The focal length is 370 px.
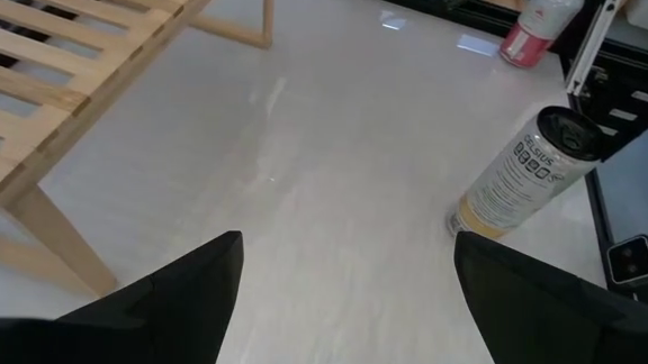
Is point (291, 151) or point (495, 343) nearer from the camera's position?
point (495, 343)

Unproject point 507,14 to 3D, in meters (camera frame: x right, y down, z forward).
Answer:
(0.333, -0.305, 0.666)

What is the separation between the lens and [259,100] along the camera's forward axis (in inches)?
18.02

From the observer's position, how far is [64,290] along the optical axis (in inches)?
11.51

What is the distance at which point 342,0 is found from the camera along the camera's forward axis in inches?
24.75

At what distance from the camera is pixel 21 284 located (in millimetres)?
290

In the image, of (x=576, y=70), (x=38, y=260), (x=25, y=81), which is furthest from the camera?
(x=576, y=70)

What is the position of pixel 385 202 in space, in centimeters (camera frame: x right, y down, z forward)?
(6.7, 2.3, 40.3)

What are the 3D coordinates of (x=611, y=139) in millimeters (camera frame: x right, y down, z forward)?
(576, -85, 741)

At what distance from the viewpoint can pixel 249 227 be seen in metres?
0.36

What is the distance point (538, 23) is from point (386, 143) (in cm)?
31.6

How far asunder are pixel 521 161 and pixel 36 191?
326mm

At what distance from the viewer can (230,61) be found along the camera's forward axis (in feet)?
1.60

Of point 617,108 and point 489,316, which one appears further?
point 617,108

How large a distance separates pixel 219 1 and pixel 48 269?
1.476 feet

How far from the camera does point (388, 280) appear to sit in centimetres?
35.3

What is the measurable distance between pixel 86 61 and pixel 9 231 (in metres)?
0.20

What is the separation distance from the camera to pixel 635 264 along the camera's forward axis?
0.37 m

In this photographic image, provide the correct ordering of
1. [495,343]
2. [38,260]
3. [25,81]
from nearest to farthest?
[495,343] < [25,81] < [38,260]

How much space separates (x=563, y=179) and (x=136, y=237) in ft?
1.19

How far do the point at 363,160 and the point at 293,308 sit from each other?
192 millimetres

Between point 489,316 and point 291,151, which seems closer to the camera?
point 489,316

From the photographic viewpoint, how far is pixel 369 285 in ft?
1.14
